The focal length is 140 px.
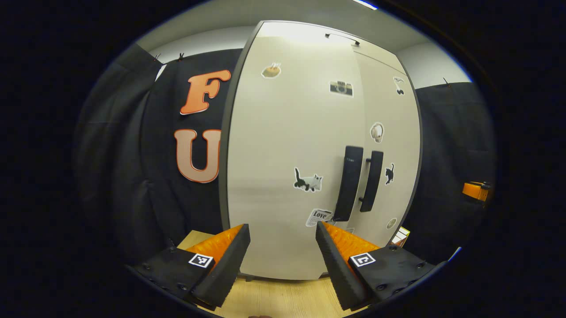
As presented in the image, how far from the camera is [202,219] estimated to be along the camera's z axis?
0.689 m

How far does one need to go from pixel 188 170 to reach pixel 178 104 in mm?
431

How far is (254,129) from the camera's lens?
0.248 meters

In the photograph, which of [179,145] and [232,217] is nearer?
[232,217]

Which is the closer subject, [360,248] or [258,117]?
[360,248]

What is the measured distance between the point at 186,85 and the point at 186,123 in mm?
286

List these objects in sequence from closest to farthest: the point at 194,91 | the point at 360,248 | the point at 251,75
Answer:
the point at 360,248 → the point at 251,75 → the point at 194,91

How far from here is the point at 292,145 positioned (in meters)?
0.257

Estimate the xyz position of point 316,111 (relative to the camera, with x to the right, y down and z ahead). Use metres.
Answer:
(0.065, -0.107, 0.255)

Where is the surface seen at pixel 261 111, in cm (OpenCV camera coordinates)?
(-3.9, -10.2, 24.6)

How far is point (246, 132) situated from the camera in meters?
0.248

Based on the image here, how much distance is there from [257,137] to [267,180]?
91 millimetres

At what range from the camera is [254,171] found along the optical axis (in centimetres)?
25.5

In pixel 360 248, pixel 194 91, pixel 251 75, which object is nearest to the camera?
pixel 360 248

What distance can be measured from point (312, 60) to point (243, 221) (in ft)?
1.428

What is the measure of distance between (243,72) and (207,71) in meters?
0.645

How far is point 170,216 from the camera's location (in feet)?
2.033

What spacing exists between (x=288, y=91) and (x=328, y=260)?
0.296 meters

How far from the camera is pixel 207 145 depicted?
0.620 m

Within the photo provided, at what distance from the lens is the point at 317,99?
0.253 metres

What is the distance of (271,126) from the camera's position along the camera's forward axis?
25.0cm

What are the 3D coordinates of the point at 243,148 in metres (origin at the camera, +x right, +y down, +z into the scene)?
(-0.071, -0.023, 0.250)

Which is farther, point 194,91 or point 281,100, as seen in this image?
point 194,91
